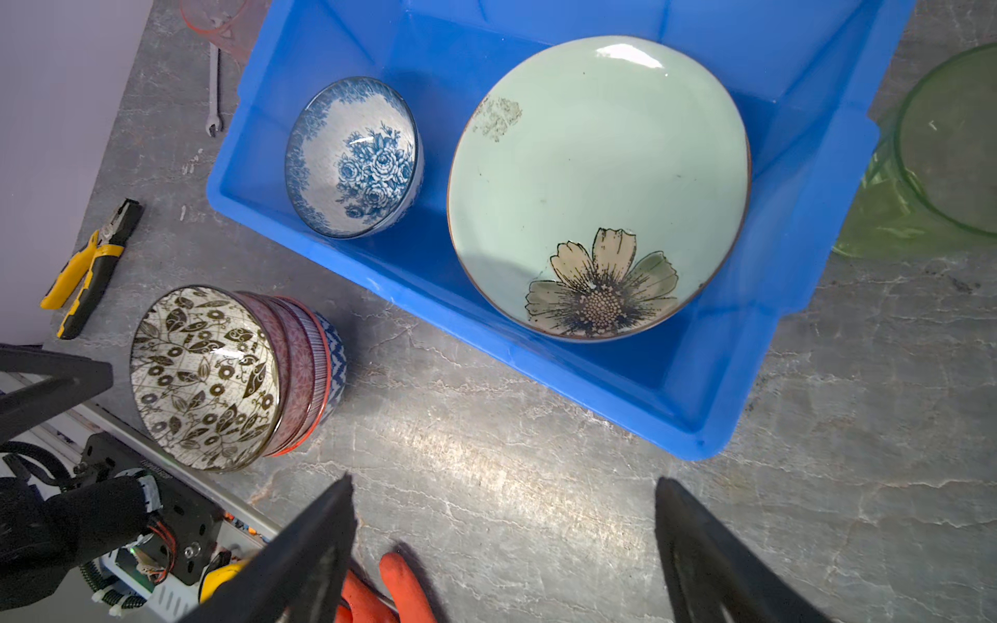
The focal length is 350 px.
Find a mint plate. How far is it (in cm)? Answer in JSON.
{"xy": [593, 162], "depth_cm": 25.1}
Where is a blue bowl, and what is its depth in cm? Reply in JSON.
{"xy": [354, 157], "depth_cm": 30.9}
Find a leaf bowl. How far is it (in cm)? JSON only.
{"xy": [206, 377], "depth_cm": 27.6}
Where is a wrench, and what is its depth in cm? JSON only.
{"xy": [214, 92], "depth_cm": 39.8}
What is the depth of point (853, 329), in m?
0.232
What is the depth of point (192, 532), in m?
0.343
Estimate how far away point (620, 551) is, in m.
0.254
